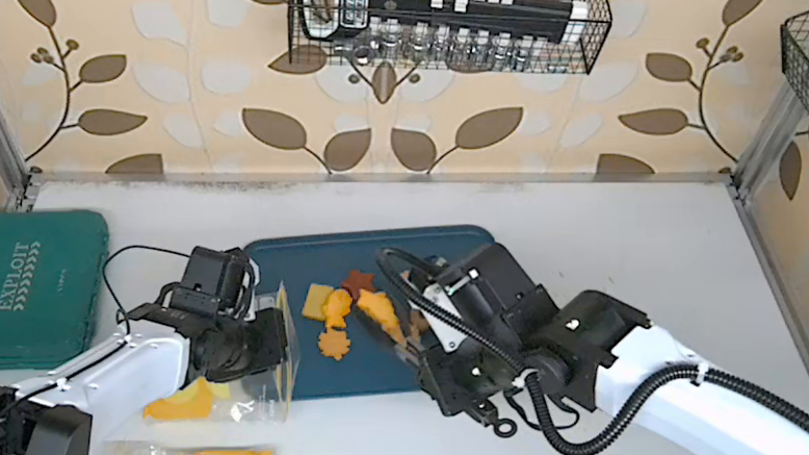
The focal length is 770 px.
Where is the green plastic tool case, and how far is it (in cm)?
(29, 284), 103.6 cm
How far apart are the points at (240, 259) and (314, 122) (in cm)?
46.3
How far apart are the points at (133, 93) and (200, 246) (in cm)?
47.4
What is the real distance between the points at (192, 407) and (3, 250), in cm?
37.8
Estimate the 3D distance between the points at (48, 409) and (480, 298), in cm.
34.6
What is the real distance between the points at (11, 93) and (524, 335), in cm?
88.6
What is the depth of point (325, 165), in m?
1.258
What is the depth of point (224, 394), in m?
0.928
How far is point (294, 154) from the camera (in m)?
1.232
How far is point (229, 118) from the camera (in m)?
1.184
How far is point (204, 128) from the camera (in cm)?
119.6
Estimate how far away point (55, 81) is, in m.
1.125
